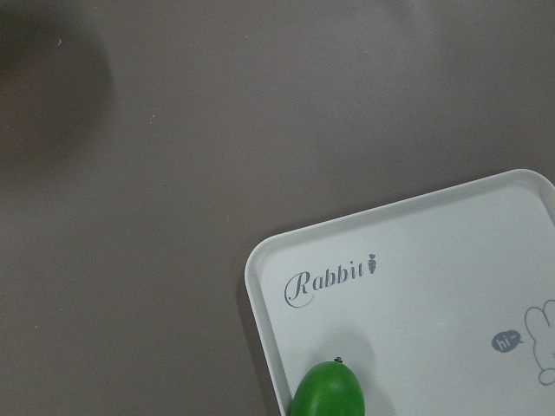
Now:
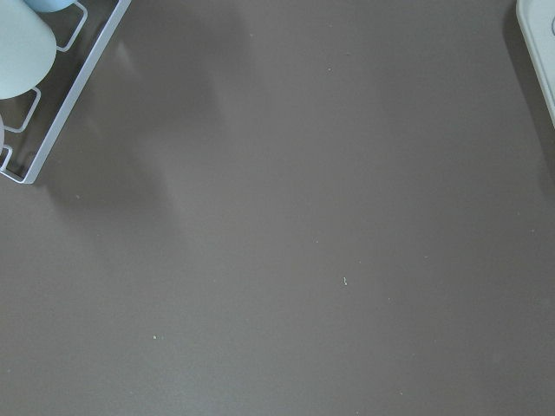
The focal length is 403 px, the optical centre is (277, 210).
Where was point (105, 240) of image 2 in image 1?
out of view
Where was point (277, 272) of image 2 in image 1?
out of view
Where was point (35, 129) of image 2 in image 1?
out of view
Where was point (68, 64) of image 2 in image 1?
out of view
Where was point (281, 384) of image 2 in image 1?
out of view
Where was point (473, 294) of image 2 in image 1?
out of view
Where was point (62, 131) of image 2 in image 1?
out of view
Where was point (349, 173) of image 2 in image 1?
out of view
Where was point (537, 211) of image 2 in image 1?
out of view
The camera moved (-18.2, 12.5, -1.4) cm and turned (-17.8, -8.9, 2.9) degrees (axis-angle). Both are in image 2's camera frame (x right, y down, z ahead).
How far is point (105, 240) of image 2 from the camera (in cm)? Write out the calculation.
Same point in image 1: out of view, so can't triangulate
Depth ≈ 38.5 cm
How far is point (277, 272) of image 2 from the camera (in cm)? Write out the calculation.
Same point in image 1: out of view, so can't triangulate
Depth ≈ 37.5 cm
